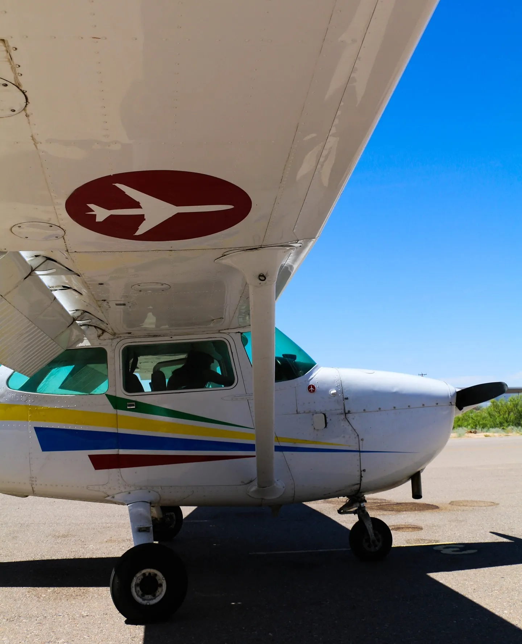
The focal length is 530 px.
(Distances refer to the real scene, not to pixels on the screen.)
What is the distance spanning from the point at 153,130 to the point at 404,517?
275 inches

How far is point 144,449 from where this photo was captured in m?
5.05

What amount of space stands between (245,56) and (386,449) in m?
4.32

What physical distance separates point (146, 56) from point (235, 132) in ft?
1.74

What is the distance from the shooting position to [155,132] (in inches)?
86.3

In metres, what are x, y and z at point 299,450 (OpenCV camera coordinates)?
(0.39, 1.28, 5.23)

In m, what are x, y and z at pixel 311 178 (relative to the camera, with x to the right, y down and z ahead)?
(0.26, -0.72, 2.64)

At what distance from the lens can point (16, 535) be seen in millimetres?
7051

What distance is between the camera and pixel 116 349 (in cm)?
538

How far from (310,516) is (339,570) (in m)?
2.86

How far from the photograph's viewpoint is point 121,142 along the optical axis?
223 centimetres

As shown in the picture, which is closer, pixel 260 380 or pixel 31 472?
pixel 260 380

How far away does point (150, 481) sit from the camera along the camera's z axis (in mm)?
5020

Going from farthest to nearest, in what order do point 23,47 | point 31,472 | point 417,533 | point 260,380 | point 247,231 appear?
point 417,533
point 31,472
point 260,380
point 247,231
point 23,47

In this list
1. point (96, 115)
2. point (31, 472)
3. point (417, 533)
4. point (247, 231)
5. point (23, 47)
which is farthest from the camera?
point (417, 533)

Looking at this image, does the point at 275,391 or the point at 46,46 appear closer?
the point at 46,46

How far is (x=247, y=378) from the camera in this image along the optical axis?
5328mm

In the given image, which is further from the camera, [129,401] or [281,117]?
[129,401]

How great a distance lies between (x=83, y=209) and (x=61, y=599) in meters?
3.70

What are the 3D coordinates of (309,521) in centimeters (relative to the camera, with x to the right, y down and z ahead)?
(71, 292, 771)

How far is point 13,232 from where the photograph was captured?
288 centimetres

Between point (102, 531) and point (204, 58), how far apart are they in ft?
22.4

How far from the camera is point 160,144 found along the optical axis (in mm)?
2268
